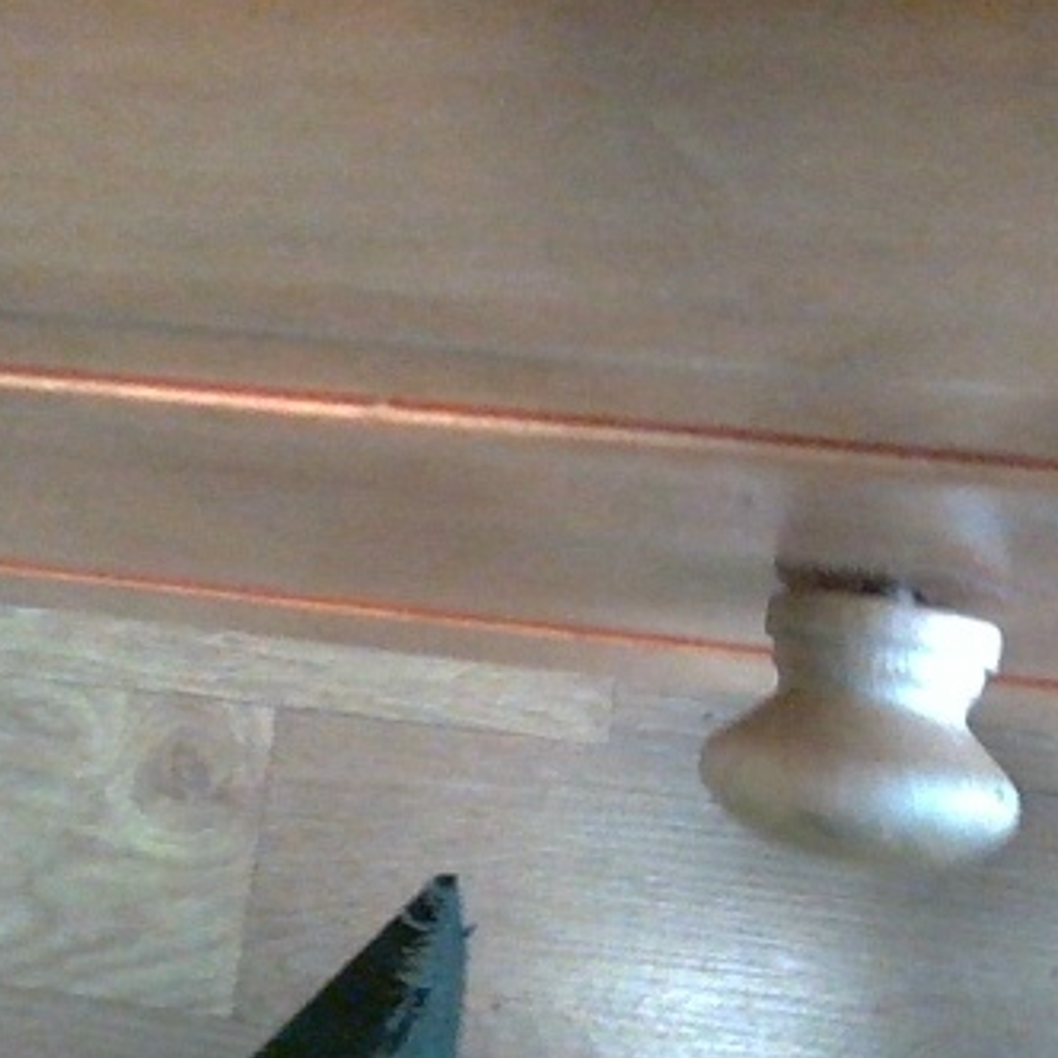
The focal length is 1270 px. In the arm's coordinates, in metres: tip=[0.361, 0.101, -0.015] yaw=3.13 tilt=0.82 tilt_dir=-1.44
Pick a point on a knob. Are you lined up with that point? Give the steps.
Knob: at (855, 760)
Spot straight below the gripper: (835, 972)
Gap right in the picture: about 0.007 m
Gap up in the picture: about 0.010 m
Picture right, in the arm's axes = (cos(yaw), sin(yaw)) = (cos(3.13), sin(3.13)) = (-1.000, 0.012)
Picture up, in the arm's axes = (-sin(yaw), cos(yaw)) = (-0.012, -1.000)
Move = gap right * picture right + gap up * picture up = 0.007 * (-1.000, 0.012) + 0.010 * (-0.012, -1.000) = (-0.007, -0.010) m
Target = tip + move = (0.361, 0.101) + (-0.007, -0.010) = (0.354, 0.091) m
Distance to move = sqrt((-0.007)^2 + (-0.010)^2) = 0.012 m
Lined up (within 0.02 m)? 0.012 < 0.02, so yes
